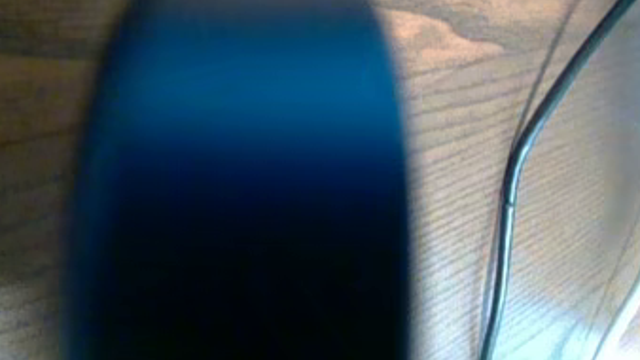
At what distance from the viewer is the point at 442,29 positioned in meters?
0.165

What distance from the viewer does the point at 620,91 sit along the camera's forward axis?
29.2cm

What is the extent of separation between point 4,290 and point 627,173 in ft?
1.092

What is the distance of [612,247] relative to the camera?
15.23 inches

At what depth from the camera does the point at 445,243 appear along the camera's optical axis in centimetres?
21.8

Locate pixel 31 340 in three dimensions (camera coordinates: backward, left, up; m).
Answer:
(-0.107, 0.052, -0.029)

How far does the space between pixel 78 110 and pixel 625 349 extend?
55.9 centimetres

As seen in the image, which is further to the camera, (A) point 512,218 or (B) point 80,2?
(A) point 512,218

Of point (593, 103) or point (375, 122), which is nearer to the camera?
point (375, 122)

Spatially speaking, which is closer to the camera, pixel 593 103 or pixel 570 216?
pixel 593 103

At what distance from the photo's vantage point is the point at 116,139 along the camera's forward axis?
94 millimetres

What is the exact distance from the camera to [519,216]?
0.850ft

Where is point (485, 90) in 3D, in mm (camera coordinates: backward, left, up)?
(-196, -50, 28)

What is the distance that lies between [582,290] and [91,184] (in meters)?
0.338

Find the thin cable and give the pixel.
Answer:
(508, 196)

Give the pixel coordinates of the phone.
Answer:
[241, 177]

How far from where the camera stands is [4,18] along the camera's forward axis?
8.1cm

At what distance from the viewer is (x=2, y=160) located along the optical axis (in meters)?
0.089
